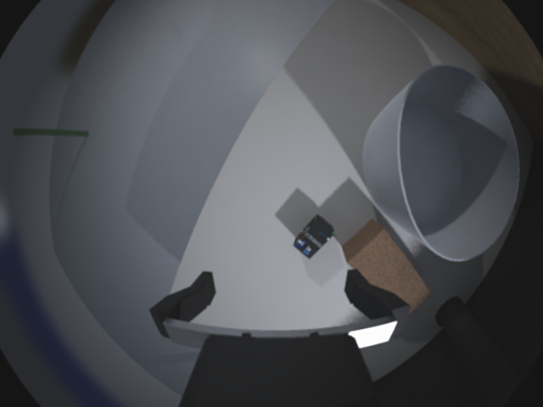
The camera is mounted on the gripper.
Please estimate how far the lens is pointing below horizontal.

~75 degrees.

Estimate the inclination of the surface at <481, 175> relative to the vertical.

~1 degree.

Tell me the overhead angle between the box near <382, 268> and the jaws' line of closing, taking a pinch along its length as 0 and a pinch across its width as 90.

~45 degrees.

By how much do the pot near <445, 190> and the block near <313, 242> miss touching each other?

~0.087 meters.

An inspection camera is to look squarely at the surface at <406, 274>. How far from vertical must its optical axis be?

~0 degrees.

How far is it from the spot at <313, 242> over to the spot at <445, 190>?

~0.288 meters.

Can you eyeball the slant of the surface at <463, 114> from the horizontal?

~89 degrees.

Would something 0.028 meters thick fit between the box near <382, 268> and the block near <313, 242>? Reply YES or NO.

YES.

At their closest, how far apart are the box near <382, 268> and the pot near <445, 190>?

~0.019 meters.

